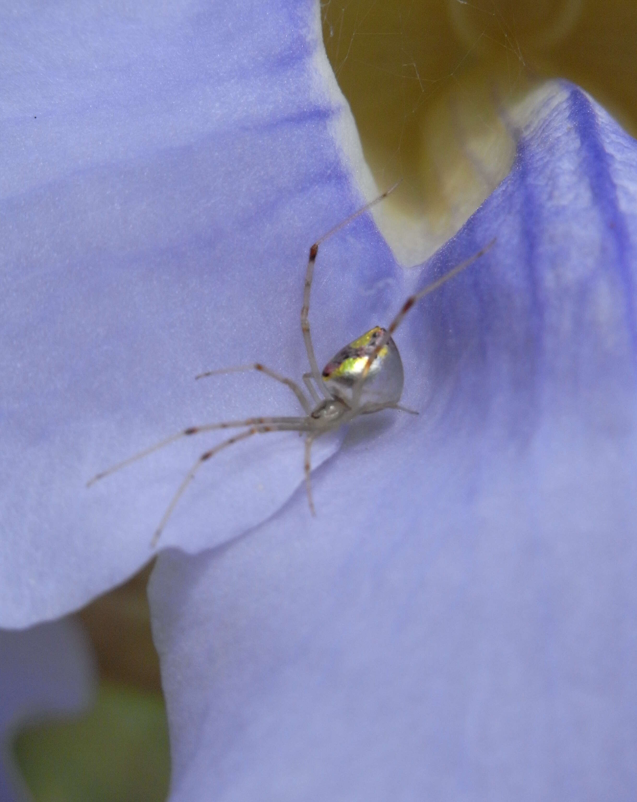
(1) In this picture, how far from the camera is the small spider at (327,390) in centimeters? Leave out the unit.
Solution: 5.3
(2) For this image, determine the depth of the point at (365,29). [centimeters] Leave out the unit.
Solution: 5.6
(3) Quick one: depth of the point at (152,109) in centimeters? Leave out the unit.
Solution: 4.9
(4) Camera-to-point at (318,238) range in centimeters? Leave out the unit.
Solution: 4.9
